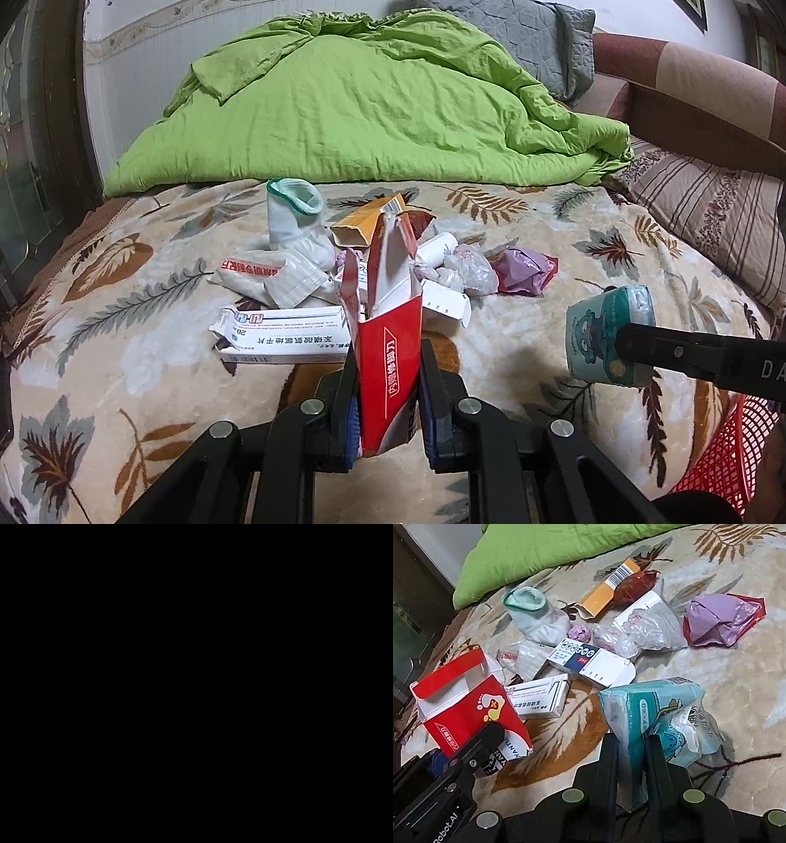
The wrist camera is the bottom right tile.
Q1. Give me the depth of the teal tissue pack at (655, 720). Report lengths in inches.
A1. Its depth is about 4.5 in.

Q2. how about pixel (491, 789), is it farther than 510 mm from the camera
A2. no

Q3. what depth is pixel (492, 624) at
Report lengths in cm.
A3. It's about 57.5 cm away.

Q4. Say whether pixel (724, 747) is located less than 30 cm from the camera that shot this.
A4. yes

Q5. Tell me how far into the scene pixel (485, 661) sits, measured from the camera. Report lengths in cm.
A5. The camera is 20.1 cm from pixel (485, 661).

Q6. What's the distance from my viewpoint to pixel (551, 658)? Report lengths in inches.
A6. Somewhere near 12.4 in.

